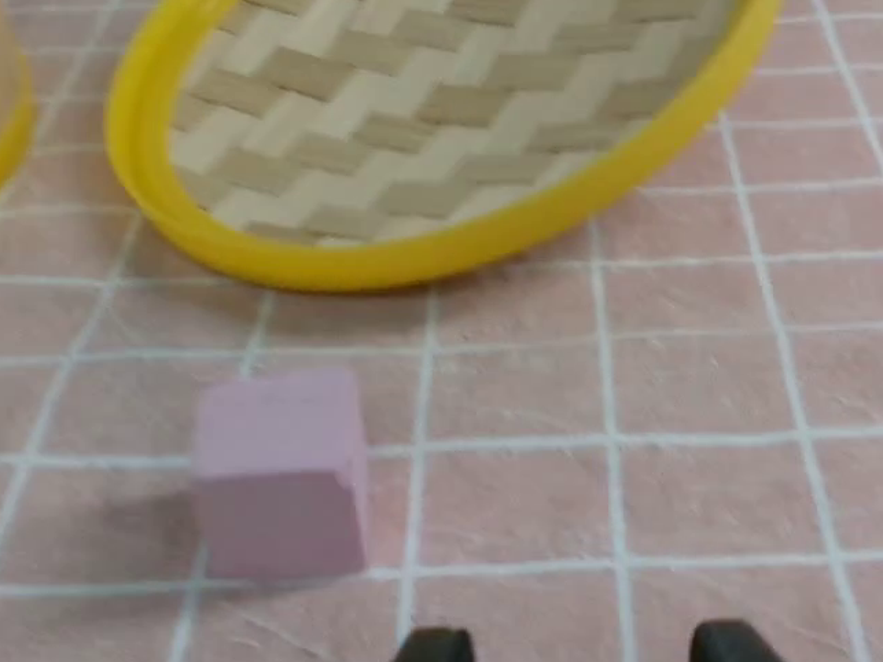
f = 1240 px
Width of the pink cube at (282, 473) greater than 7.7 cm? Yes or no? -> no
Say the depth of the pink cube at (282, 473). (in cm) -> 25.5 cm
